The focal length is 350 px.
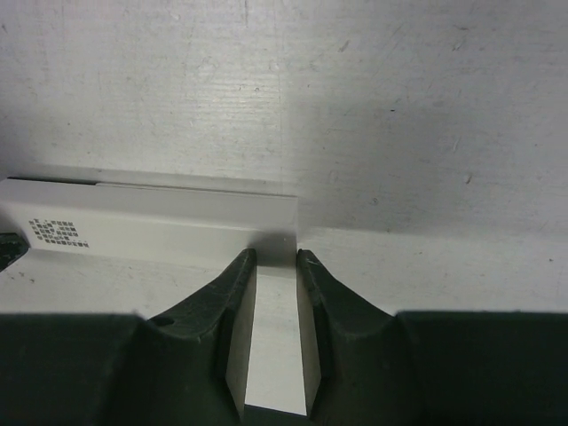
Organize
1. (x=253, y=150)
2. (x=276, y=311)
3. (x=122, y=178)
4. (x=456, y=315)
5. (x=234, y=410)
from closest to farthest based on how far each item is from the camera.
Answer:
(x=456, y=315) → (x=234, y=410) → (x=253, y=150) → (x=122, y=178) → (x=276, y=311)

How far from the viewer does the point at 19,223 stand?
0.165m

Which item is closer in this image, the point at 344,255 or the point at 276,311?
the point at 344,255

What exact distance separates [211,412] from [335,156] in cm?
10.6

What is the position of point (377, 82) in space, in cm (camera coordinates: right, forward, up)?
(3.4, 12.4, 4.6)

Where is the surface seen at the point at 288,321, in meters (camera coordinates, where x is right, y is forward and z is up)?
(0.004, 0.209, -0.066)

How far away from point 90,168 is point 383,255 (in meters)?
0.148

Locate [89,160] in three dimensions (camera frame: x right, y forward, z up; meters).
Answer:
(-0.093, 0.166, 0.025)

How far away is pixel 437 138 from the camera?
5.19 inches

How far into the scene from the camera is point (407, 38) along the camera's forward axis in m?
0.115

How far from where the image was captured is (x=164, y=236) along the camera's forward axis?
0.501 ft

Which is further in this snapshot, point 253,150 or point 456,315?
point 253,150

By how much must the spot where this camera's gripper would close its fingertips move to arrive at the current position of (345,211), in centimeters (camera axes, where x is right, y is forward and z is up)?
(3.2, 0.8, 1.9)

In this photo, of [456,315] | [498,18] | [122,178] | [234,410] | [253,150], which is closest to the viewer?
[456,315]

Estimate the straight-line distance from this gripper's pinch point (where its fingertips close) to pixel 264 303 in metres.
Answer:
0.066

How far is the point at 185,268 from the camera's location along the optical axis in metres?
0.198

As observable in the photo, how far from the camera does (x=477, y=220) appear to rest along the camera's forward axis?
14.8 cm

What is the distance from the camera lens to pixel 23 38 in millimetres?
138

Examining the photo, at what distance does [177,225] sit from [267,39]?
8.1 cm

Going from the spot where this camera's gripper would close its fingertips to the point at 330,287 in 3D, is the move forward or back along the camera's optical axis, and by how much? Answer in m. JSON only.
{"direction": "back", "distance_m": 0.051}

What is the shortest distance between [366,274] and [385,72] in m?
0.098

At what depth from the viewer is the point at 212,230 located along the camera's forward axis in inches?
5.68

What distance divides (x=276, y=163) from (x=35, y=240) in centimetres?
12.6

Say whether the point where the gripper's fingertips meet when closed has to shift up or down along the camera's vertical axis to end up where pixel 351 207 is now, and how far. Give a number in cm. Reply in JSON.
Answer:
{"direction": "up", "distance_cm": 2.1}

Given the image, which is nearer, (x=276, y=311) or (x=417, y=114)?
(x=417, y=114)

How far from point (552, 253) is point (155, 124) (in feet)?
0.594

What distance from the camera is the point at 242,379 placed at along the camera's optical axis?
82mm
